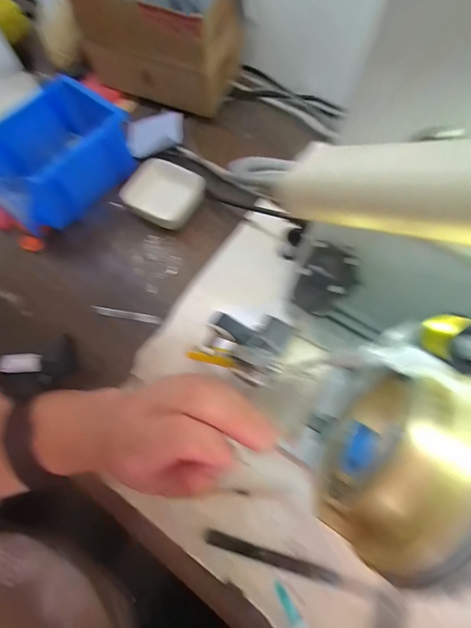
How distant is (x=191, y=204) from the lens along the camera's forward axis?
0.397 m

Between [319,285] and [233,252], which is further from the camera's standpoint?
[233,252]

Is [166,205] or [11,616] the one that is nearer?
[11,616]

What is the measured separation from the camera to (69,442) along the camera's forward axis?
0.255 meters

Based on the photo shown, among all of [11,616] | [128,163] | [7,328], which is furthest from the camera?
[128,163]

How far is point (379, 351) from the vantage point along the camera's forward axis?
16.2 centimetres

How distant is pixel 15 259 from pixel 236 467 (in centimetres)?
39.1

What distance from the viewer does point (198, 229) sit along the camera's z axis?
400 millimetres

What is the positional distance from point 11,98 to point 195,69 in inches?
11.32

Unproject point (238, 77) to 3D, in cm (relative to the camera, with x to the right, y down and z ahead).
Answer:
(0.5, -37.6, 46.7)

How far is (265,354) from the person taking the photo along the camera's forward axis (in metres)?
0.207

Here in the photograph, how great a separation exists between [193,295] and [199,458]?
218 mm

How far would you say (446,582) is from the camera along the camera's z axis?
4.72 inches

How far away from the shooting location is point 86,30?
460 millimetres

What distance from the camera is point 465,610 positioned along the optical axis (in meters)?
0.252

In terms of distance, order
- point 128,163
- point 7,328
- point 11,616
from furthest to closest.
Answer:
1. point 128,163
2. point 7,328
3. point 11,616

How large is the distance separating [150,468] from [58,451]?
0.402ft

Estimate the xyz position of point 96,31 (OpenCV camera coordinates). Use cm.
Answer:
(-23.8, -48.2, 50.1)

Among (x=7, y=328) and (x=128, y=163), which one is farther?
(x=128, y=163)

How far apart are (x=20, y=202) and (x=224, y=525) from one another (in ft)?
1.484

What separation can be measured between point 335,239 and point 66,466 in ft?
1.005

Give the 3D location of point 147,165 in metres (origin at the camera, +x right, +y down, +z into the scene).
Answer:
(-0.119, -0.201, 0.395)

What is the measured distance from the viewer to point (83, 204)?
1.464 feet
